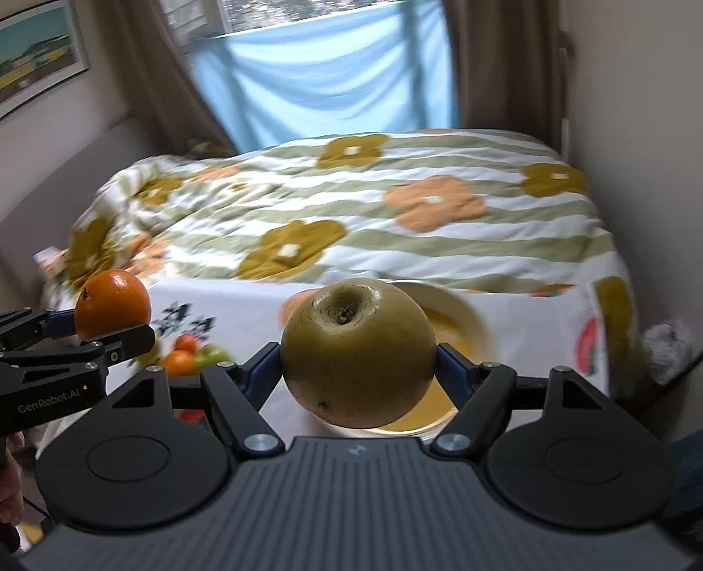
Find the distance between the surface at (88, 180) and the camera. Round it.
1.11 metres
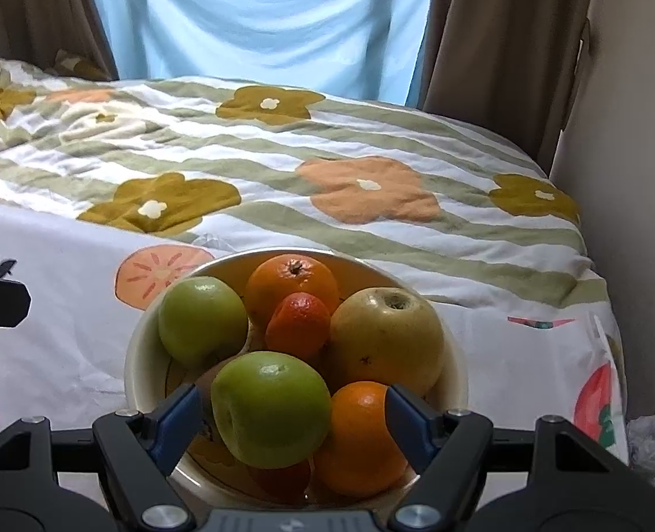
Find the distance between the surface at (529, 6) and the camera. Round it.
1.06 metres
